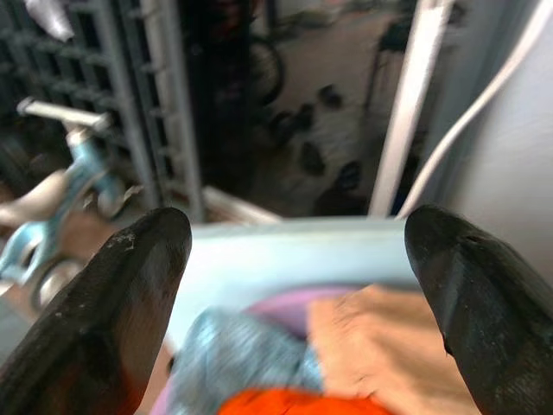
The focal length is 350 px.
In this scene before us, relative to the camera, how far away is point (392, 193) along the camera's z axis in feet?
2.95

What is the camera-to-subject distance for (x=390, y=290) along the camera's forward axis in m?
0.38

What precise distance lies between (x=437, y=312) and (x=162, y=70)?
101.9cm

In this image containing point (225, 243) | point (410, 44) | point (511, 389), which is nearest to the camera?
point (511, 389)

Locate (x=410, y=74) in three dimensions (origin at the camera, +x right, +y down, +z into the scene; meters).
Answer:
(0.284, -0.285, 0.740)

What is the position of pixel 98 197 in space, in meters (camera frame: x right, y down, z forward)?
(-0.621, -0.037, 1.206)

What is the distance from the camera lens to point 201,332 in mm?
326

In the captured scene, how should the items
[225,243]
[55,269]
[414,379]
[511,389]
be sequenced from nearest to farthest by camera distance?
1. [511,389]
2. [414,379]
3. [225,243]
4. [55,269]

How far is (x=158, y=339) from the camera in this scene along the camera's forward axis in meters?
0.08

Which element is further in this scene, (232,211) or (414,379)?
(232,211)

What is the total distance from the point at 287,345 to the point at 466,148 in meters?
0.52

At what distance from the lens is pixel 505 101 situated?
0.61 meters

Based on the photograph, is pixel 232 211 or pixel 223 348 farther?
pixel 232 211

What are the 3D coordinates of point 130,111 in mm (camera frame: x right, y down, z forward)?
(-441, -292, 1047)

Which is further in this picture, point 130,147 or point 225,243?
point 130,147

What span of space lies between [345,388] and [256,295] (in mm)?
137

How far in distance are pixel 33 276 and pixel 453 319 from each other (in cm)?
111.1

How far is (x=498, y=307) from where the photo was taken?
64 millimetres

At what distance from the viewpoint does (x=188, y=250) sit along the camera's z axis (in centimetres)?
10.4

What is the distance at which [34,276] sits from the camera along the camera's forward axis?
93.2 centimetres

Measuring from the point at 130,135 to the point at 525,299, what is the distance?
118.7 cm

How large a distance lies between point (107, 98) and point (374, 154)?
83.0 centimetres

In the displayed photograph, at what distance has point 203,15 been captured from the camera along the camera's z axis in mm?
913
